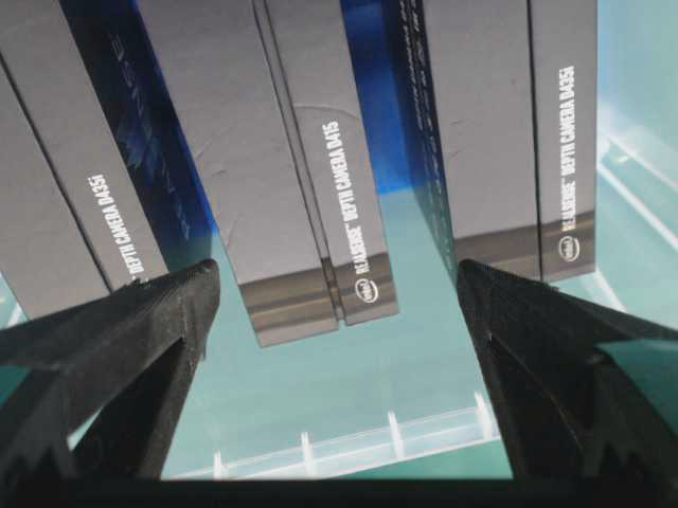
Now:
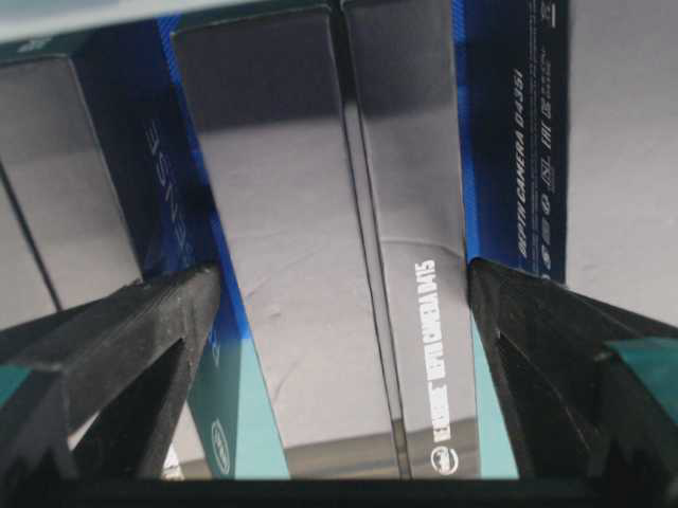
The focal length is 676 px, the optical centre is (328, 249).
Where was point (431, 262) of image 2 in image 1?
[335, 123]
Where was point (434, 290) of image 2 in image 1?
[340, 146]
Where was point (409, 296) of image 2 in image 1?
[321, 152]
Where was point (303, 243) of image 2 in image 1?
[235, 112]
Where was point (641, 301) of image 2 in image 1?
[502, 147]
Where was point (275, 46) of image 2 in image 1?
out of view
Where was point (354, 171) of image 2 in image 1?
[267, 51]
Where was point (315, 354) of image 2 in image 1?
[254, 203]
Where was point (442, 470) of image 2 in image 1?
[365, 298]
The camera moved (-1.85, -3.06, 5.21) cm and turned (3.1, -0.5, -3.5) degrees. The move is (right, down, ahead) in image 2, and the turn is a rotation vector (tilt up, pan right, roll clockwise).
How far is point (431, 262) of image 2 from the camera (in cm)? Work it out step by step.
Same point in image 1: (335, 123)
Lens distortion: small
Corrected for the turn = (335, 123) rotated by (-3.1, 0.5, 3.5) degrees = (347, 161)
Shift in y = 161 - 262 = -101 px
Pixels from centre = 161 - 249 = -88 px
Depth = (focal length * move down - pixels from centre * move ahead) / shift = (676 * (-3.06) - (-88) * 5.21) / (-101) = (-2068.56 - (-458.48)) / (-101) = -1610.08 / (-101) = 15.9 cm
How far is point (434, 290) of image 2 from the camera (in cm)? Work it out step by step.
Same point in image 1: (340, 146)
Lens distortion: small
Corrected for the turn = (340, 146) rotated by (-3.1, 0.5, 3.5) degrees = (351, 184)
Shift in y = 184 - 290 = -106 px
Pixels from centre = 184 - 249 = -65 px
Depth = (focal length * move down - pixels from centre * move ahead) / shift = (676 * (-3.06) - (-65) * 5.21) / (-106) = (-2068.56 - (-338.65)) / (-106) = -1729.91 / (-106) = 16.3 cm
